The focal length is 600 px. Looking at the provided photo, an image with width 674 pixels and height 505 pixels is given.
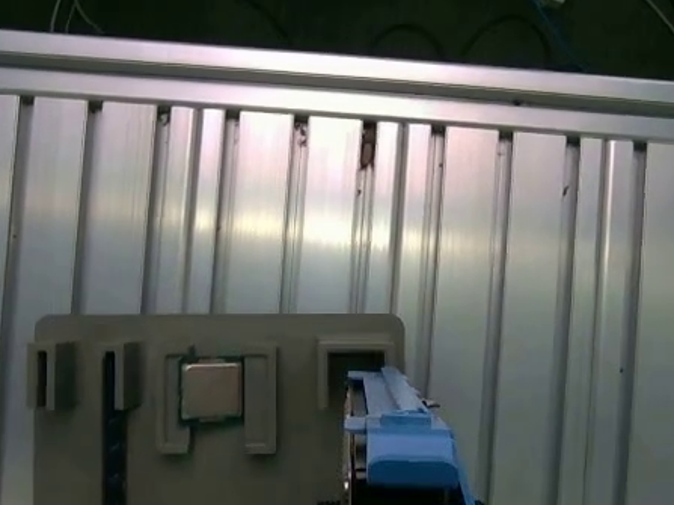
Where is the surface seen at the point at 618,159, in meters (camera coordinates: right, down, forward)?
(0.167, -0.055, 0.351)

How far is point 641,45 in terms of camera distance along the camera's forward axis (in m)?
1.22

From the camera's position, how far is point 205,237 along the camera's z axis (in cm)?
35.0

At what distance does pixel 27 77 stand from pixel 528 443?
1.182 feet

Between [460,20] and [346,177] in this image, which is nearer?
[346,177]

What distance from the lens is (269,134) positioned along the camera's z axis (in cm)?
35.6

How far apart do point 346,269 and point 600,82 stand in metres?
0.19

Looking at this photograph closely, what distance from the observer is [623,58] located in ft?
4.00

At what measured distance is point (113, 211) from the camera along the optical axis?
35.3 cm

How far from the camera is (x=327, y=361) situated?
1.015 ft

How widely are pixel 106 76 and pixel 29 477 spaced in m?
0.24

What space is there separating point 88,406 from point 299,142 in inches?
7.57

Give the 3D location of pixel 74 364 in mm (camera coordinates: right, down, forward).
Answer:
(-146, 62, 333)

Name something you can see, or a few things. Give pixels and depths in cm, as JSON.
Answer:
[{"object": "fixture", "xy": [216, 471], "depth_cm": 32.7}]

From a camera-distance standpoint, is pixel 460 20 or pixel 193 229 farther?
pixel 460 20

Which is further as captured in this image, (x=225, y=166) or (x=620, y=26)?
(x=620, y=26)

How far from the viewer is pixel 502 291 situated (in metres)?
0.34

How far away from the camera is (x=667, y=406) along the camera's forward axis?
0.34 metres
